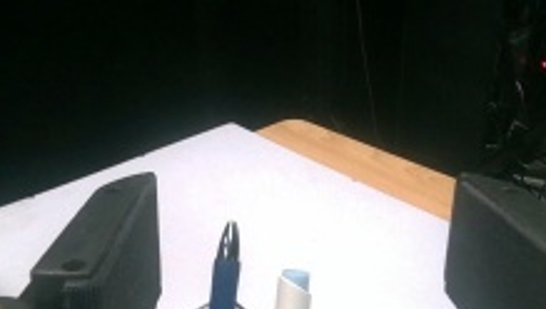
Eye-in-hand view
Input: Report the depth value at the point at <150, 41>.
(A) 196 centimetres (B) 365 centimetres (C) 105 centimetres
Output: (C)
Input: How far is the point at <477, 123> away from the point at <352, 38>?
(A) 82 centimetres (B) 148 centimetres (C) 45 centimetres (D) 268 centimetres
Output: (C)
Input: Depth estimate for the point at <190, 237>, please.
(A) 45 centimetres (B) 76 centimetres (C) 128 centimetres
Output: (A)
